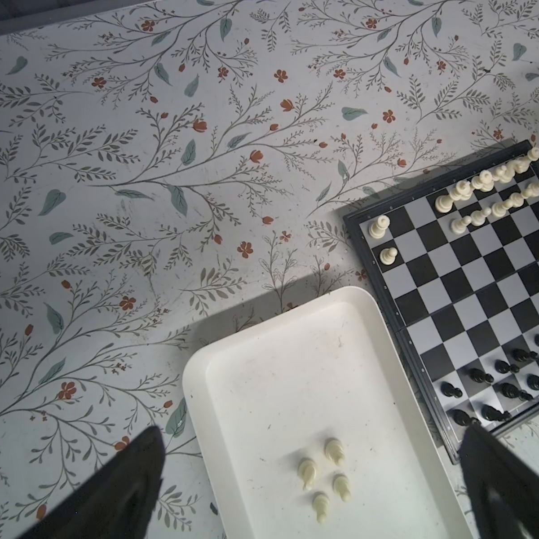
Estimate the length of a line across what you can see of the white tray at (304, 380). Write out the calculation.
Real span ≈ 19.0 cm
Opposite edges: (213, 491), (418, 408)
Apparent span = sqrt((418 - 213)^2 + (491 - 408)^2) = 221 px
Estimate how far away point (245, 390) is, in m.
0.297
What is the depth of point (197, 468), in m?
0.282
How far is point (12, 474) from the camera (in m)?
0.270
